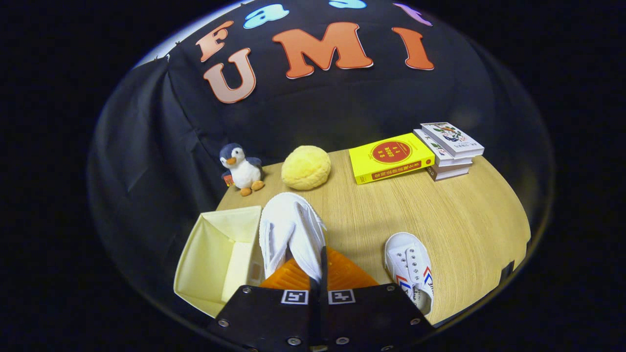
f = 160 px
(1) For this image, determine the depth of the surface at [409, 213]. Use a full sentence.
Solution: From the lens, the surface at [409, 213] is about 34.9 cm away.
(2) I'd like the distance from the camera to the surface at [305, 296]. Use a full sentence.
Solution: The camera sees the surface at [305, 296] at a depth of 6.3 cm.
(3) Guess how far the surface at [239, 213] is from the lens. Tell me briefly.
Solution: The surface at [239, 213] sits 28.1 cm from the camera.
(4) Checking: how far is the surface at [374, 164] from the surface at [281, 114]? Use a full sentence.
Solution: The estimated distance from the surface at [281, 114] to the surface at [374, 164] is 47.9 cm.
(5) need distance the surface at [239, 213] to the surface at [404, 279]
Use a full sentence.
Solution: The surface at [239, 213] and the surface at [404, 279] sit about 33.5 cm from each other.
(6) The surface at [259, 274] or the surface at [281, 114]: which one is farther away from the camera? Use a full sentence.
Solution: Of the surface at [259, 274] and the surface at [281, 114], the one farther from the camera is the surface at [281, 114].
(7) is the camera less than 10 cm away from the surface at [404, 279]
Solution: No
